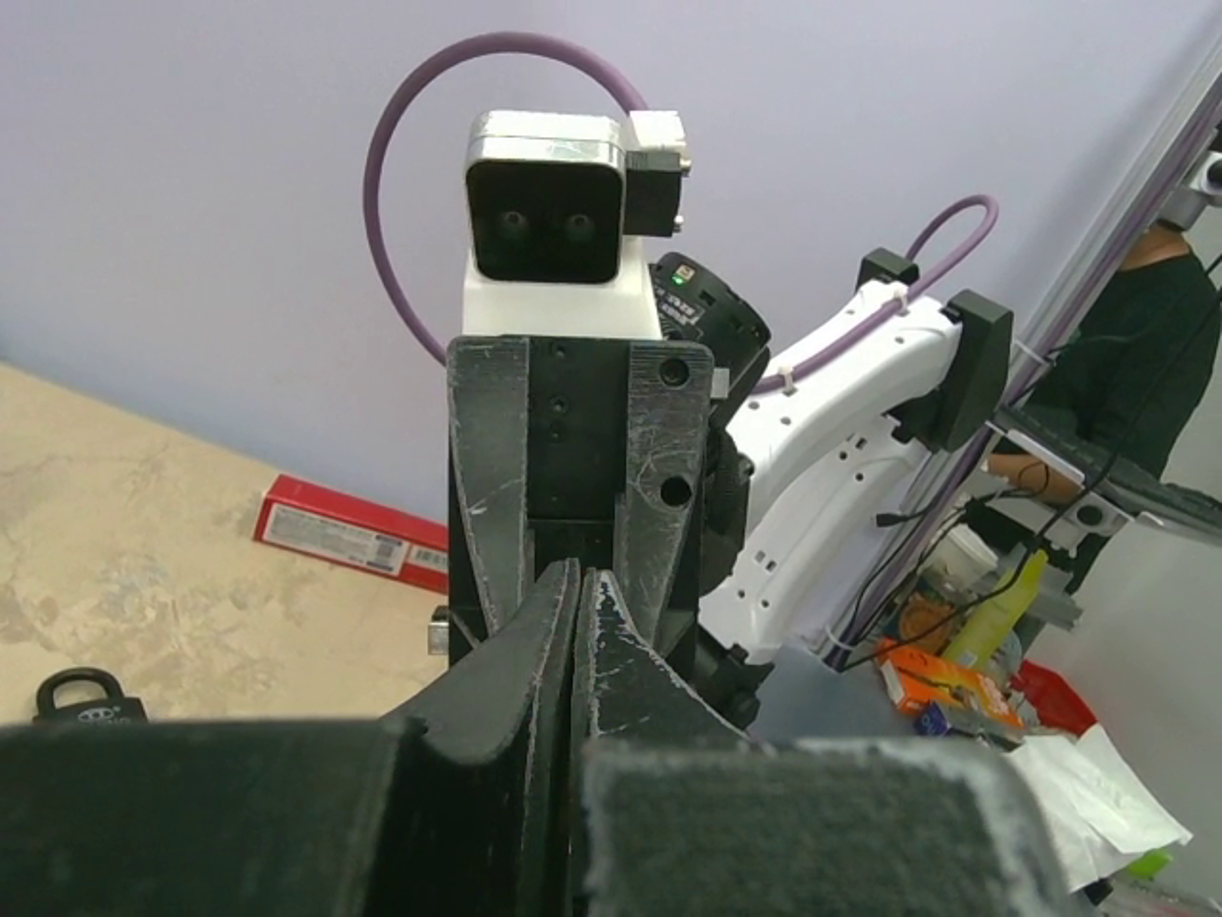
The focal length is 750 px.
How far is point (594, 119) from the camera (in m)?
0.202
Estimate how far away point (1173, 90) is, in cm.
68.4
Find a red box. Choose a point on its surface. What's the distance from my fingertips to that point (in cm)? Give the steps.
Where the fingertips would meet: pixel (581, 587), depth ≈ 14.8 cm
Red box: pixel (312, 520), depth ≈ 65.0 cm
Forward = object depth - fingertip depth = 65.0 - 14.8 = 50.2 cm
Right of the fingertips ≈ -26.5 cm
Down from the fingertips ≈ 2.5 cm
Total distance = √(forward² + right² + down²) = √(50.2² + (-26.5)² + 2.5²) = 56.8 cm
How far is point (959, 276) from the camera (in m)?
0.745
